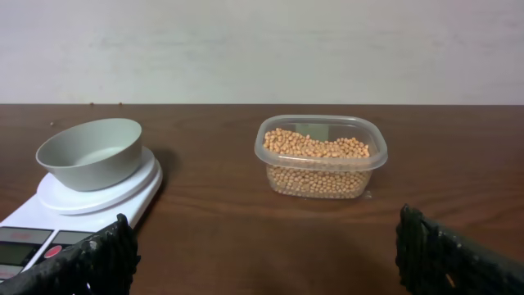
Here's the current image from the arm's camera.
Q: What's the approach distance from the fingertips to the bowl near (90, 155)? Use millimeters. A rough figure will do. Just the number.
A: 263
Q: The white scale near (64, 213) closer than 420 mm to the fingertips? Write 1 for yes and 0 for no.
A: 1
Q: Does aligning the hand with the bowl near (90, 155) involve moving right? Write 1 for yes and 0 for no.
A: 0
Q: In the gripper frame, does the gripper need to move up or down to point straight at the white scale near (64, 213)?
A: down
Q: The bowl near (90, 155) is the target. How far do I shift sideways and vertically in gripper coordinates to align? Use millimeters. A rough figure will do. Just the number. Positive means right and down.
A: -243, 97
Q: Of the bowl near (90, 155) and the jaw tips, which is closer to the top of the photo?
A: the bowl near (90, 155)
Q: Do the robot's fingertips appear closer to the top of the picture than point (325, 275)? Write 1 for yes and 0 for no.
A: 1
